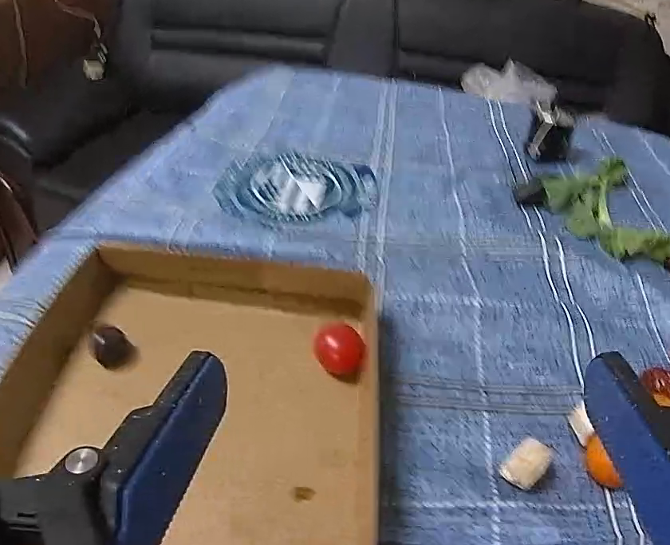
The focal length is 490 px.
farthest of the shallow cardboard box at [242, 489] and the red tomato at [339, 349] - the red tomato
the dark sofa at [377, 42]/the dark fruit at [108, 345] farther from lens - the dark sofa
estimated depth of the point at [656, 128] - 1139 millimetres
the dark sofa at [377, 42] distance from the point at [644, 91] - 779 millimetres
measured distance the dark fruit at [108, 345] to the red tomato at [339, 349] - 144 millimetres
